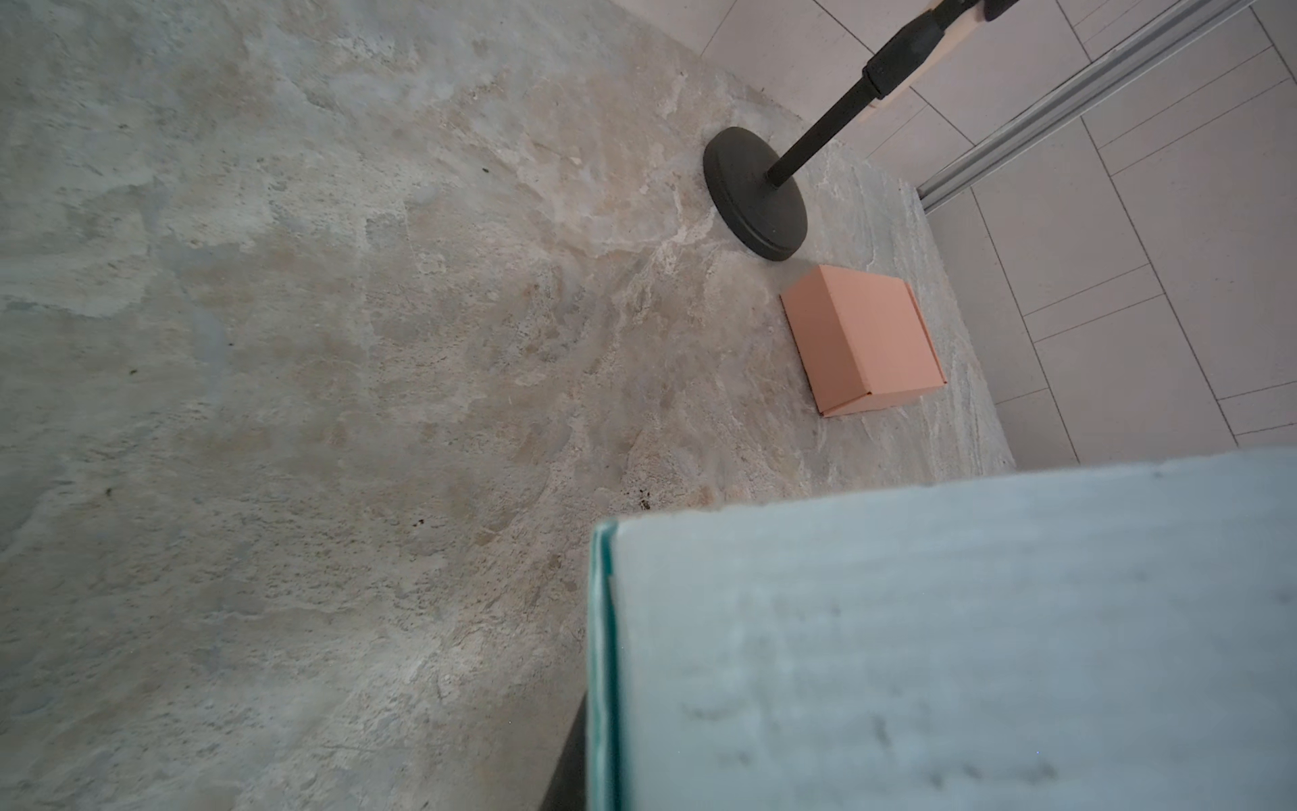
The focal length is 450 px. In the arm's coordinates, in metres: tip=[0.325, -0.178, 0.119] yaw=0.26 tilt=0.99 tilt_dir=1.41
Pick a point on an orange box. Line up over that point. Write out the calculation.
Orange box: pixel (853, 313)
Going straight down, the gripper lands at: (470, 669)
Gap right in the picture ≈ 0.255 m
Gap up in the picture ≈ 0.227 m
Picture right, in the arm's axes = (cos(yaw), sin(yaw)) = (cos(0.26), sin(0.26)) = (0.966, 0.257)
Picture up, in the arm's axes = (-sin(yaw), cos(yaw)) = (-0.257, 0.966)
Move = gap right · picture right + gap up · picture up = 0.255 · (0.966, 0.257) + 0.227 · (-0.257, 0.966) = (0.188, 0.285) m
New position = tip + move = (0.325, -0.178) + (0.188, 0.285) = (0.513, 0.107) m
Length of the move = √(0.188² + 0.285²) = 0.341 m
Already lined up (within 0.02 m)? 0.341 ≥ 0.02, so no
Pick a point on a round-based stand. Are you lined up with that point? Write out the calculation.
Round-based stand: pixel (763, 209)
Going straight down, the gripper lands at: (470, 669)
Gap right in the picture ≈ 0.195 m
Gap up in the picture ≈ 0.317 m
Picture right, in the arm's axes = (cos(yaw), sin(yaw)) = (cos(0.26), sin(0.26)) = (0.966, 0.257)
Picture up, in the arm's axes = (-sin(yaw), cos(yaw)) = (-0.257, 0.966)
Move = gap right · picture right + gap up · picture up = 0.195 · (0.966, 0.257) + 0.317 · (-0.257, 0.966) = (0.107, 0.356) m
New position = tip + move = (0.325, -0.178) + (0.107, 0.356) = (0.432, 0.178) m
Length of the move = √(0.107² + 0.356²) = 0.372 m
Lined up (within 0.02 m)? 0.372 ≥ 0.02, so no
